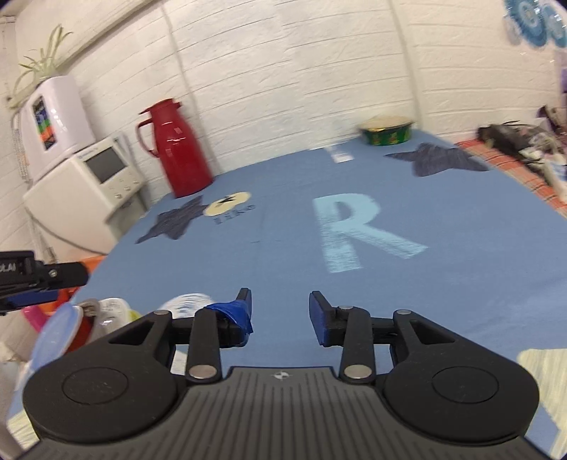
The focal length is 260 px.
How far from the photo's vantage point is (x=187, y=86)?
2.228 ft

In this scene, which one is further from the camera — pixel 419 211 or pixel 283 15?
pixel 283 15

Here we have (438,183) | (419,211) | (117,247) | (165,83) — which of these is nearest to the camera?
(419,211)

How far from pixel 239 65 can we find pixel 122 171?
0.490 m

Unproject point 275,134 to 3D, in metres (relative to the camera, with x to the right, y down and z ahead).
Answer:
(-0.022, -0.287, 0.754)

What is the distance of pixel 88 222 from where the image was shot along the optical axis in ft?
2.151

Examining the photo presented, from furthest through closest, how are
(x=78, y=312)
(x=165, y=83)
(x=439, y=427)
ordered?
(x=165, y=83) → (x=78, y=312) → (x=439, y=427)

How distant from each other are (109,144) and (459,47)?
1.194 m

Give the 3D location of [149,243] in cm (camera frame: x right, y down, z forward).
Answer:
(-28.0, 2.7, 50.5)

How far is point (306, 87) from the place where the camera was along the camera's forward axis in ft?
2.224

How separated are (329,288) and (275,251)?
0.353ft

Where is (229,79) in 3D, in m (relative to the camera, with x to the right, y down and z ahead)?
(-0.156, -0.443, 0.670)

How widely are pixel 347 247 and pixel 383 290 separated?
0.282 feet

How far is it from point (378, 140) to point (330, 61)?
27.6 cm

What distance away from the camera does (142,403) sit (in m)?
0.041

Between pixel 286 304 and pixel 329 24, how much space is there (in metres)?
0.741

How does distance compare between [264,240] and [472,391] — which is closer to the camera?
[472,391]

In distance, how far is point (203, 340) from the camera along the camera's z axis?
69 millimetres

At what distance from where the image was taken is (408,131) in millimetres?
593

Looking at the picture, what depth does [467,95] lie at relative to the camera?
0.627m

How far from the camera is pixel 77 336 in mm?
185

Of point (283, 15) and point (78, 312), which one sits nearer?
point (78, 312)

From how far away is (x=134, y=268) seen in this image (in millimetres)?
429
